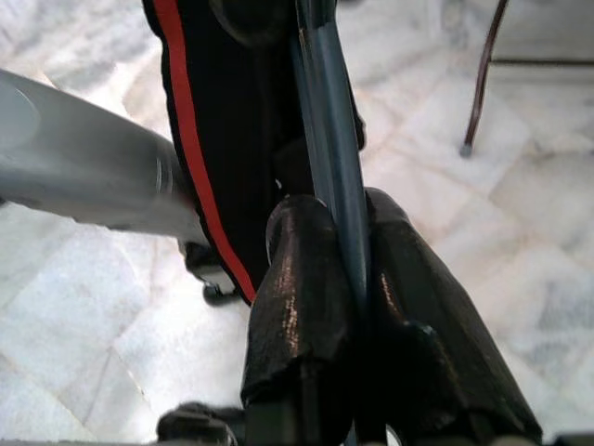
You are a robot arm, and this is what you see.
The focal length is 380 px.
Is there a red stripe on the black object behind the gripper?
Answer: Yes, there is.
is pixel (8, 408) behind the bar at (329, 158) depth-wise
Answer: yes
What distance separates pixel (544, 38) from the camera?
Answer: 902 millimetres
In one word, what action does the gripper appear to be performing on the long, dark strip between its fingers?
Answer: Grasping
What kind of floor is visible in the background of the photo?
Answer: The floor is pale and marble-like, with grey and beige patterning.
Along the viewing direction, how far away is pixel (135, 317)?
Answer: 829 millimetres
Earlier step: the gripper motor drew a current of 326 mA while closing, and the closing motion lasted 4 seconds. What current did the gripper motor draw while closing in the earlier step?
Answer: The gripper motor drew a current of 326 mA.
